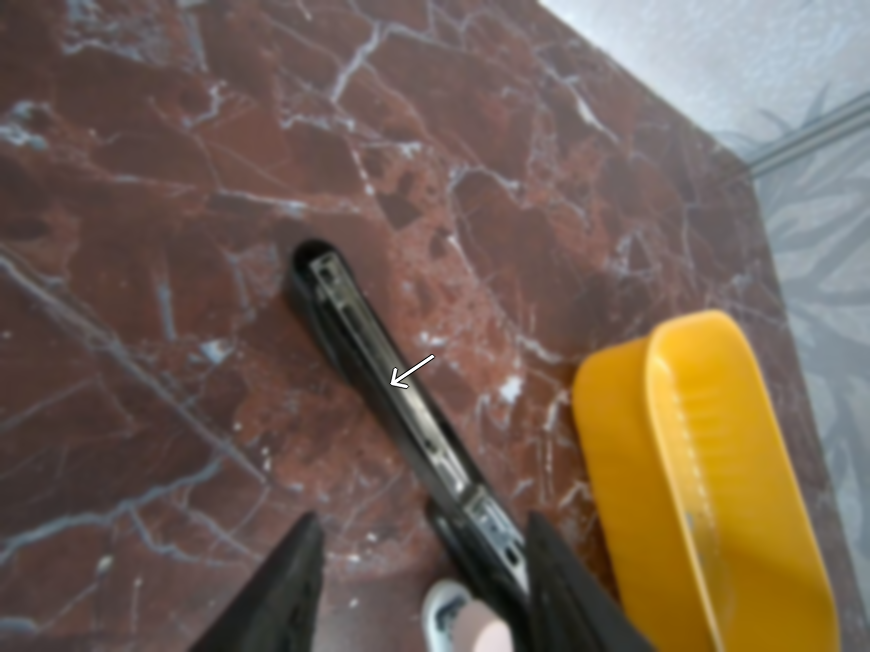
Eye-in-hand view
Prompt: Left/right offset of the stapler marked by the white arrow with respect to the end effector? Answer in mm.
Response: 12 millimeters to the left.

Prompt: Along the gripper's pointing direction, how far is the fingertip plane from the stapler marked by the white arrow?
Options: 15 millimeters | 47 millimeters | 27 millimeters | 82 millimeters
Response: 82 millimeters

